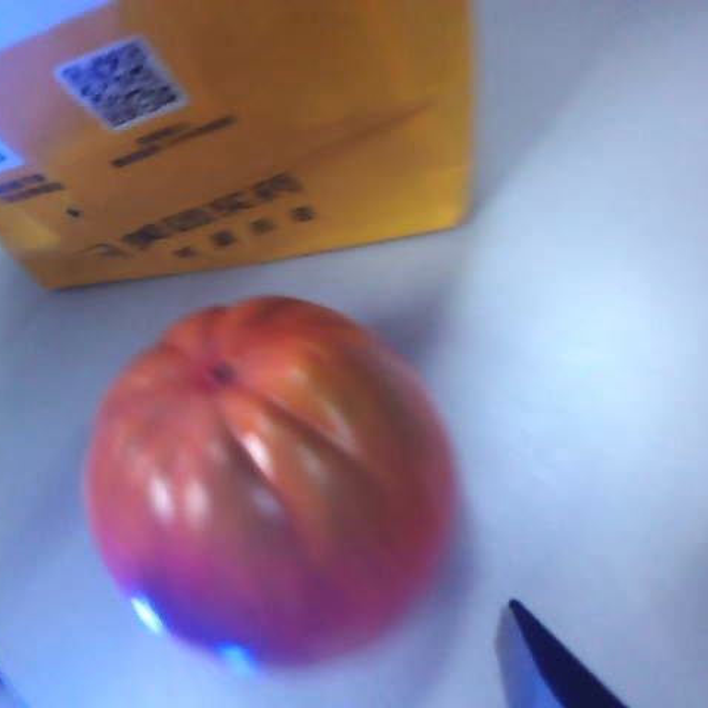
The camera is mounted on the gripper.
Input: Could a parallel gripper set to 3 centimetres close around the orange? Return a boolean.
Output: False
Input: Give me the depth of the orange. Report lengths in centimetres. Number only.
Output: 11.1
